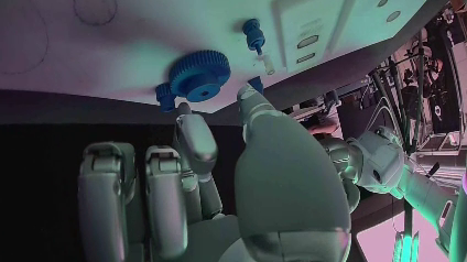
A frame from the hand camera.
Q1. Confirm or deny: the blue gear near (201, 76) is wider than 13 cm. Answer yes or no.
A1. No.

